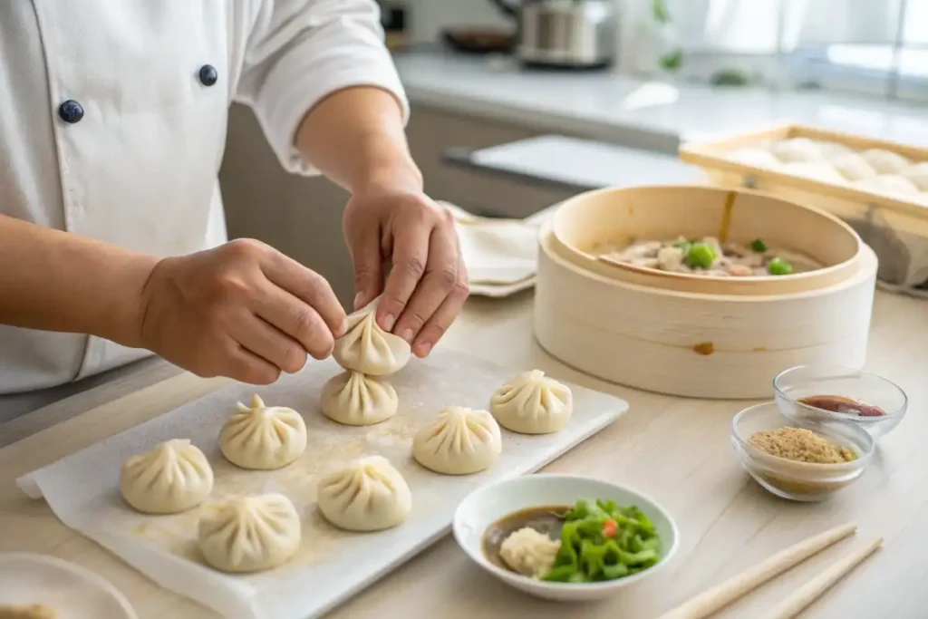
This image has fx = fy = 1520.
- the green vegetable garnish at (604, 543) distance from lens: 33.8 inches
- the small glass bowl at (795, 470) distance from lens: 37.1 inches
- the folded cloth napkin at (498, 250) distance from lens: 52.9 inches
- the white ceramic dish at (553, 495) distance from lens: 36.3 inches
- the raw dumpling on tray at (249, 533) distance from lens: 34.1 inches
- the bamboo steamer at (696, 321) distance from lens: 42.5 inches
